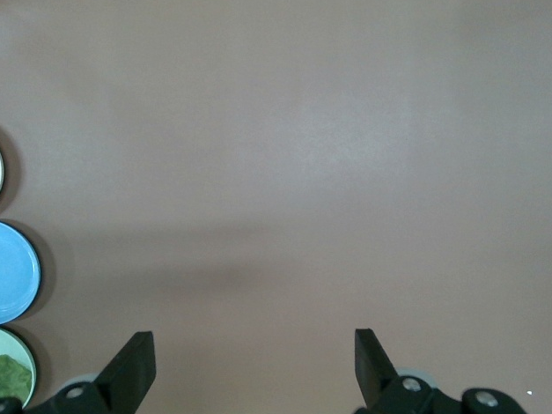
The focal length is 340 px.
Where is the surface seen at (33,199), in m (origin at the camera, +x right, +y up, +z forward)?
(-0.453, 0.014, 0.633)

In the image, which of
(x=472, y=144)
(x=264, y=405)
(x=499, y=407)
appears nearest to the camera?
(x=499, y=407)

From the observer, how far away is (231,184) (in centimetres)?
62.2

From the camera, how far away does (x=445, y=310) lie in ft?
2.076

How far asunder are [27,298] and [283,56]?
0.645 meters

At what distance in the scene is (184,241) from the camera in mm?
633

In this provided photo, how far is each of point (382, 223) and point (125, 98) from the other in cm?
51.8

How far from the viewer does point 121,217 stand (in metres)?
0.632

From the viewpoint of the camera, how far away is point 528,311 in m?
0.629

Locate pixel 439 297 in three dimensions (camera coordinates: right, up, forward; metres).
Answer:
(0.307, -0.169, 0.631)

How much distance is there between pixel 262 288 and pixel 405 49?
0.499m

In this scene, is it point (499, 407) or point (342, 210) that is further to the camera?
point (342, 210)

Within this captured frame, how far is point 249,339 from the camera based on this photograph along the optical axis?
2.118 ft

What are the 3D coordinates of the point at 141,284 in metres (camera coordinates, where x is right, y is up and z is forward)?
(-0.254, -0.146, 0.642)

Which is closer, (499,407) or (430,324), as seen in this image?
(499,407)

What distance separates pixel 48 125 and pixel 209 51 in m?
0.324

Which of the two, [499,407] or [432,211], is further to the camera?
[432,211]

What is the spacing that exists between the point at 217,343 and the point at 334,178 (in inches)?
14.99

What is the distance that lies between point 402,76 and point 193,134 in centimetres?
38.7

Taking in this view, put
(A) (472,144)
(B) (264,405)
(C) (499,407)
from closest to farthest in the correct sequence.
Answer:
1. (C) (499,407)
2. (A) (472,144)
3. (B) (264,405)

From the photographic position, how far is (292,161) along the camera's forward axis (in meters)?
0.616

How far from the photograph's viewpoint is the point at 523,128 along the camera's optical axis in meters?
0.602

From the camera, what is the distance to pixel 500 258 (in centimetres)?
62.2
